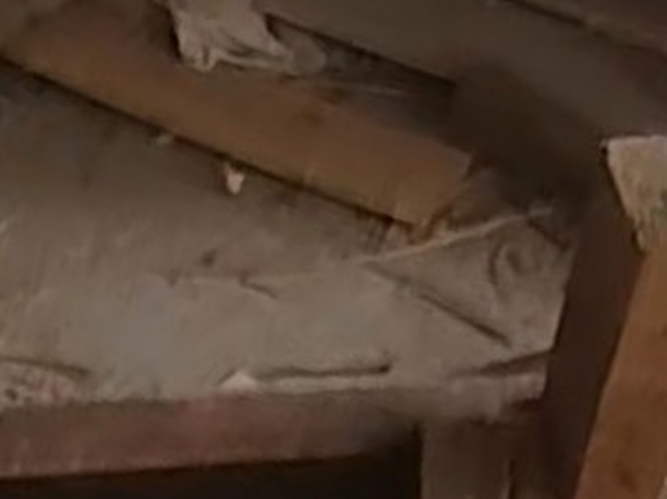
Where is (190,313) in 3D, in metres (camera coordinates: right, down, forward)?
(-0.098, 0.044, 1.074)

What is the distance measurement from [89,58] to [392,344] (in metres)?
0.38

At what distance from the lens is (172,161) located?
1.21 m

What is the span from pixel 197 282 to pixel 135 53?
0.857ft

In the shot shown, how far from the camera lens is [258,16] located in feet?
4.19

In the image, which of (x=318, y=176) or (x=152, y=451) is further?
(x=318, y=176)

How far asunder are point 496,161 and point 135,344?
308 mm

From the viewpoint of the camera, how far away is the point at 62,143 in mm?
1214

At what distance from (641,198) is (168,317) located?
1.927 ft

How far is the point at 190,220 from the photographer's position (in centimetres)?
115.3

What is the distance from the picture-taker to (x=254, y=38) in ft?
4.18

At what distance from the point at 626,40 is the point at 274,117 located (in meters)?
0.28

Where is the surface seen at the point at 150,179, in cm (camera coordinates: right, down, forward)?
(-13.9, -5.4, 119.2)

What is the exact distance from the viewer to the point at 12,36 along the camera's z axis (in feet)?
4.14

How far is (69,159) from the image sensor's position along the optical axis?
1.20 m

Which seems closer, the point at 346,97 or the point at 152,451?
the point at 152,451

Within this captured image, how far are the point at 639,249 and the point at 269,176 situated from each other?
2.250ft

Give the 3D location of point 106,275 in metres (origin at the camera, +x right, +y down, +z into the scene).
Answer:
(-0.159, 0.019, 1.099)

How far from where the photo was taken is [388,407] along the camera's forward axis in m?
0.64

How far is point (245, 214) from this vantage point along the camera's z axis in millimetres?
1157
